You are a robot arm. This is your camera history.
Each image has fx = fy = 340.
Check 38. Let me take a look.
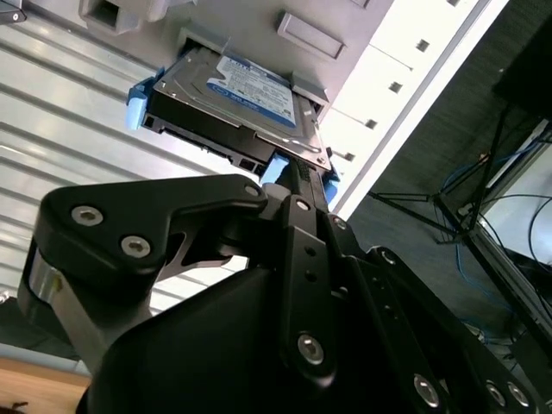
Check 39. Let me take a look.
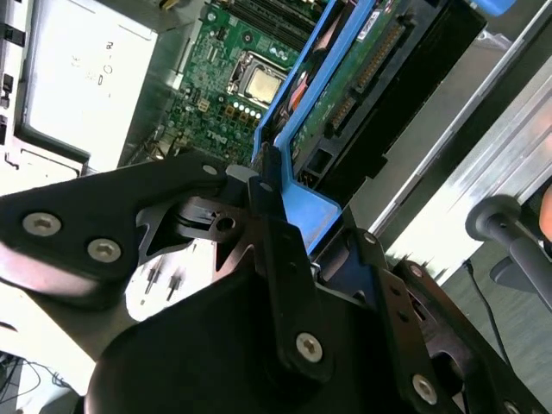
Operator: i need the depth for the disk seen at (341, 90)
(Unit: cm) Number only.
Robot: 13.0
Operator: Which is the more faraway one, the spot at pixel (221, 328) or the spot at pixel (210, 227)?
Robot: spot at pixel (210, 227)
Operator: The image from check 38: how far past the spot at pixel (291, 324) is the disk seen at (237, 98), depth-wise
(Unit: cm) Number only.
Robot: 13.2
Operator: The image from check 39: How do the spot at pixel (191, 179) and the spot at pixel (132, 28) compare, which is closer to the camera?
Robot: spot at pixel (191, 179)
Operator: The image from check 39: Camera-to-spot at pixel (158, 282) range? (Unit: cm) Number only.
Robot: 56.1
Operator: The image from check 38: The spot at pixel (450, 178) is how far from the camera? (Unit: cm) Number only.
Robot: 130.4
